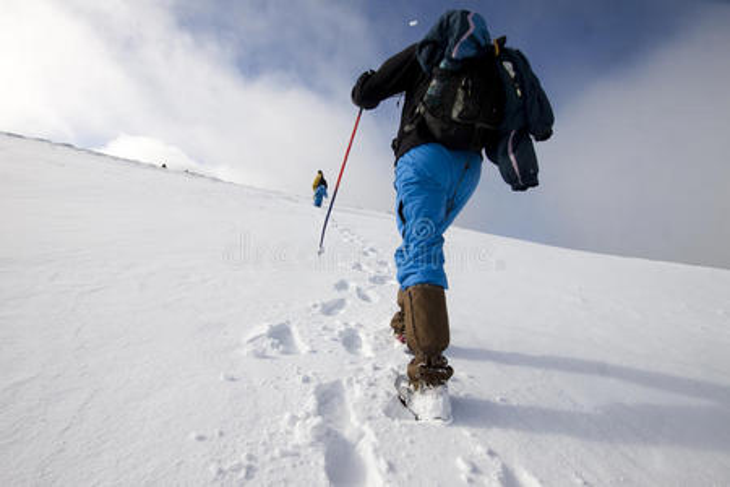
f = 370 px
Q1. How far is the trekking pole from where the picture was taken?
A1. About 228cm.

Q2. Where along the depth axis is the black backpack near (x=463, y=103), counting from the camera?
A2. About 118cm.

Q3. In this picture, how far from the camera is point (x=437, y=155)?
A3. About 124cm.

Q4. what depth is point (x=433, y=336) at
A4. About 108cm.

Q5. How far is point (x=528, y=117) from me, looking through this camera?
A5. About 117cm.

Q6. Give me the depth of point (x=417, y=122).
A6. About 128cm.

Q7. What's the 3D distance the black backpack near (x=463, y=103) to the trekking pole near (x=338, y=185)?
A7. About 120cm.

